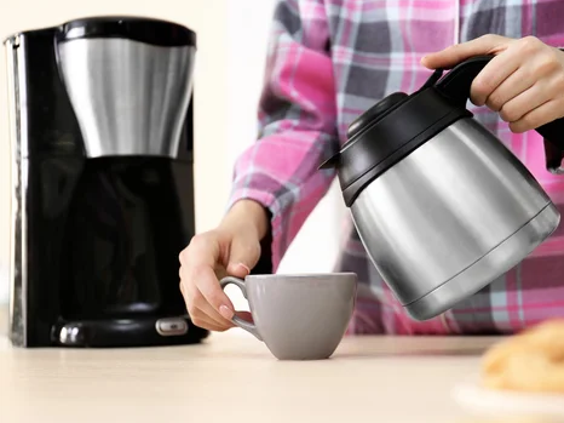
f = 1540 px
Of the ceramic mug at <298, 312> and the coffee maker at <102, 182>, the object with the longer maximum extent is the coffee maker.
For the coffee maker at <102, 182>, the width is 0.2 m.
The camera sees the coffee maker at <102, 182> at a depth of 1.6 m.
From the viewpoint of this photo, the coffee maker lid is 1.6 m away.
